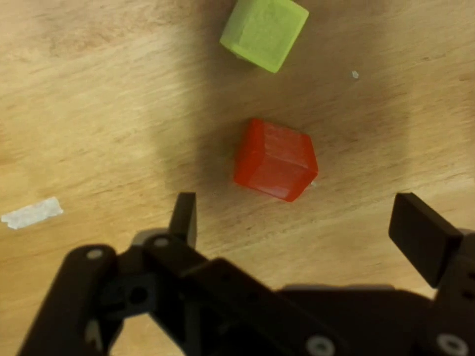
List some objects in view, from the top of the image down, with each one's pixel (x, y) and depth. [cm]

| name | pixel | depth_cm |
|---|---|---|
| yellow-green cube | [262, 33] | 17.3 |
| red cube | [278, 161] | 18.3 |
| white tape piece | [27, 215] | 23.7 |

